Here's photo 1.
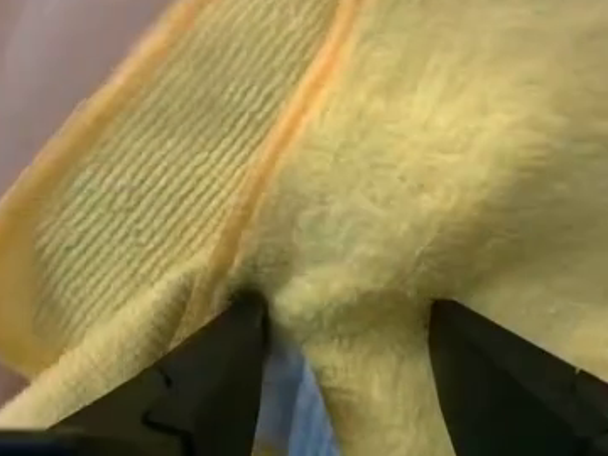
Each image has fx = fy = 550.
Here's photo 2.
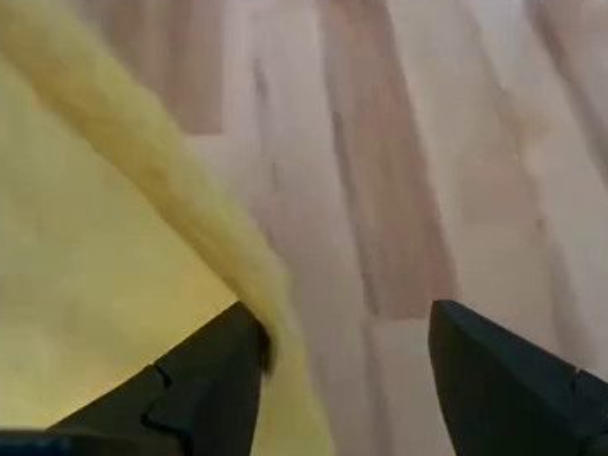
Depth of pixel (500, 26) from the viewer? 33.3 centimeters
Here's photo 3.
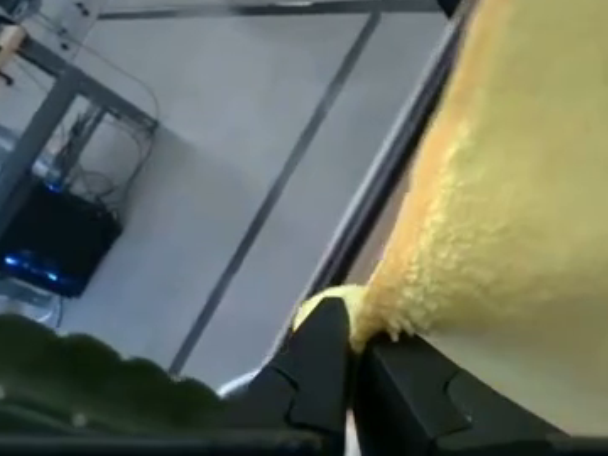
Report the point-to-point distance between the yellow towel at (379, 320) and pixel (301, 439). 5.8 centimeters
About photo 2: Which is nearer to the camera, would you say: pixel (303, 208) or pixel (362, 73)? pixel (303, 208)
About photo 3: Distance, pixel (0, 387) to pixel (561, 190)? 21.9 centimeters
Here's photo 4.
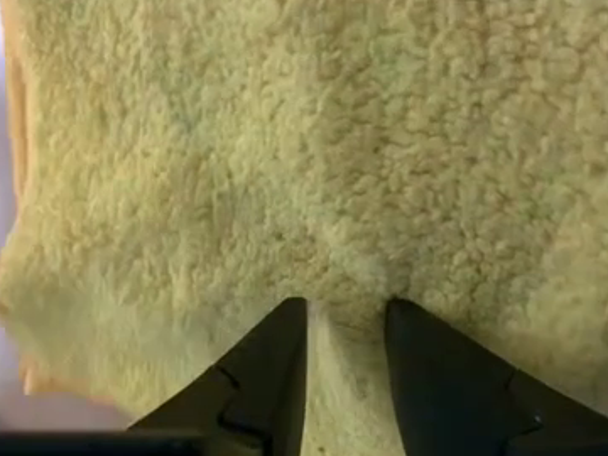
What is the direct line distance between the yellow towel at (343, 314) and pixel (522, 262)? 3.7 centimeters
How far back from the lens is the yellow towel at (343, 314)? 11.3 centimeters
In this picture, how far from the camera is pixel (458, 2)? 8.8 centimeters
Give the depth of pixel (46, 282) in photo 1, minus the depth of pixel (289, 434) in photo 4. 3.9 centimeters
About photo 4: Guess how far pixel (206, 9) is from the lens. 10.8 centimeters
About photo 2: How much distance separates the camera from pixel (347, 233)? 24.2 centimeters
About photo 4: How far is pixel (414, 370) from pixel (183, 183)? 6.6 centimeters
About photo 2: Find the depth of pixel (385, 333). 21.9 centimeters
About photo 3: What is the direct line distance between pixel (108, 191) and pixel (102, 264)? 46.9 centimeters
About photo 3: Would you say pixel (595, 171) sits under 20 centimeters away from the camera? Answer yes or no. yes
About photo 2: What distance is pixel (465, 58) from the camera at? 31.3 centimeters
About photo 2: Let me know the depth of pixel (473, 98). 29.6 centimeters
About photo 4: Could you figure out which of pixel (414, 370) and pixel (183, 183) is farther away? pixel (183, 183)
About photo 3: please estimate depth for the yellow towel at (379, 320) 9.2 centimeters
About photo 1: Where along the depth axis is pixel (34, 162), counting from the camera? 10.9 centimeters
